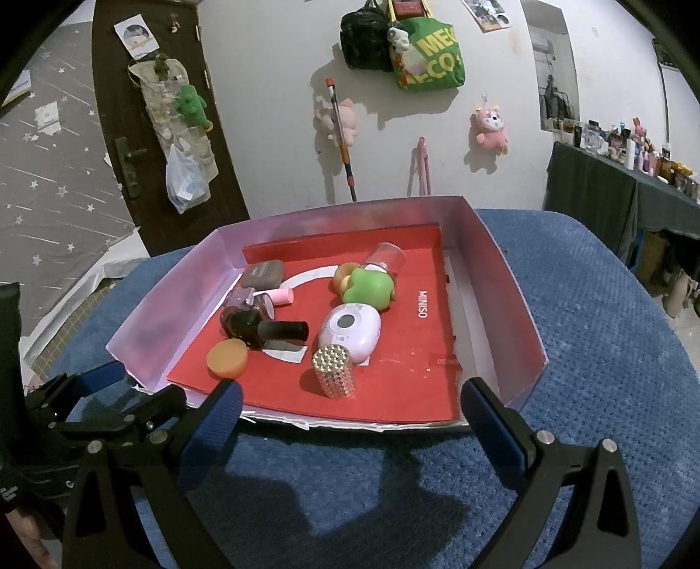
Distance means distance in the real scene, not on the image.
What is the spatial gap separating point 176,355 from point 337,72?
1400 millimetres

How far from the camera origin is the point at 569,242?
276 mm

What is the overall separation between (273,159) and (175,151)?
60.2 centimetres

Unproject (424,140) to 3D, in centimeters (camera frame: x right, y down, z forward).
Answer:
(36.9, -81.3, 111.8)

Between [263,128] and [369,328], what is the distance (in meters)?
1.48

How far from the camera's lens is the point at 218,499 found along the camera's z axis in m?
0.13

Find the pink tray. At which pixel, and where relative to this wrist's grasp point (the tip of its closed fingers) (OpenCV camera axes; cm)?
[521,315], offset (9.2, -3.0, -0.4)

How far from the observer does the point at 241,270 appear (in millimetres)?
358

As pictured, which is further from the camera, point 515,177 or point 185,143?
point 515,177

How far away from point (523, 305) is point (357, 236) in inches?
8.46

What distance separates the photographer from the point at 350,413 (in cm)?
16.8

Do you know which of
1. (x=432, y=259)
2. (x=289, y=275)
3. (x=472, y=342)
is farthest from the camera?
(x=289, y=275)

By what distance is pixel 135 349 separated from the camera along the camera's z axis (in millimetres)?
197

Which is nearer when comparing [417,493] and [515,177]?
[417,493]

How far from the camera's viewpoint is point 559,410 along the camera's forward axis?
13.1cm

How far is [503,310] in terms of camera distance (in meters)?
0.16

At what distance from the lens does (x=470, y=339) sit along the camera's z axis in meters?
0.20

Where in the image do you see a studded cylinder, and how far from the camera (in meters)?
[334,371], 0.162 meters

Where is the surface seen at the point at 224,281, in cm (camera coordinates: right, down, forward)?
(-17.5, -3.1, 34.3)
